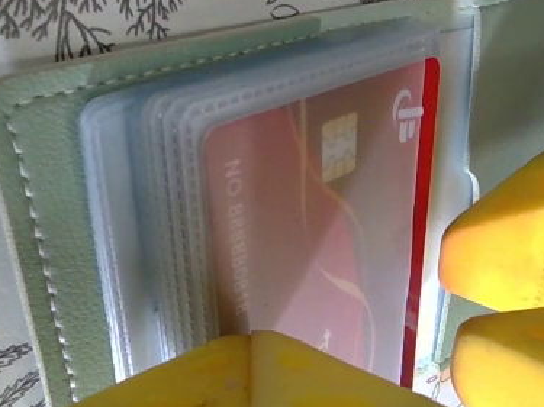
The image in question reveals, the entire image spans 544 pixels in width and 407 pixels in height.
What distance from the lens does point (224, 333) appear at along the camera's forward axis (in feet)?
0.30

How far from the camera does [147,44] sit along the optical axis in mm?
81

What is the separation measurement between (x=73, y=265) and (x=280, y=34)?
5.0 centimetres

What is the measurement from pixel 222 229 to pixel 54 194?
0.079 feet

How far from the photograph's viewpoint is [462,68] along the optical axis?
12.5cm

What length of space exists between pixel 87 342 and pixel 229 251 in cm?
2.6

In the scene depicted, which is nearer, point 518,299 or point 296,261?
point 296,261

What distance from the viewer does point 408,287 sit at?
0.13 metres

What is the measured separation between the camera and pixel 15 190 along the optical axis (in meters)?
0.07

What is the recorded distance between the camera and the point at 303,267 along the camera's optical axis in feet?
0.33

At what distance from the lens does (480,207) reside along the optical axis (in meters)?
0.12

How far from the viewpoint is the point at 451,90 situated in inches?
4.95

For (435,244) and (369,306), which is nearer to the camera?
(369,306)

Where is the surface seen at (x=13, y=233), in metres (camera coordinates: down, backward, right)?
(0.004, -0.077, -0.036)

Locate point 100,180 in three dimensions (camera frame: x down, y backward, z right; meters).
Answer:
(-0.003, -0.075, -0.023)

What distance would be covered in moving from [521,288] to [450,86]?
0.04 m

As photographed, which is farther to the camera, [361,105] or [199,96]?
[361,105]
